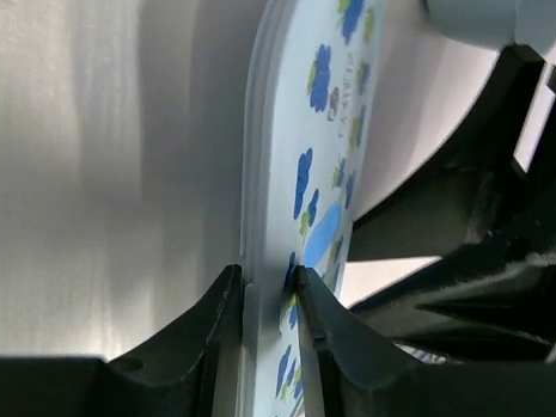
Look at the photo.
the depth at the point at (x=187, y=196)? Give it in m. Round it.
0.15 m
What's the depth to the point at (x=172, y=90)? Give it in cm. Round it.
13 cm
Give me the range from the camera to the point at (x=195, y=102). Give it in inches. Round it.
5 in
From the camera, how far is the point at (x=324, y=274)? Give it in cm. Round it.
18 cm
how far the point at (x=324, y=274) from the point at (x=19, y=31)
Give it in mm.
126 mm
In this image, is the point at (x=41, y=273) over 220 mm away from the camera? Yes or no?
no
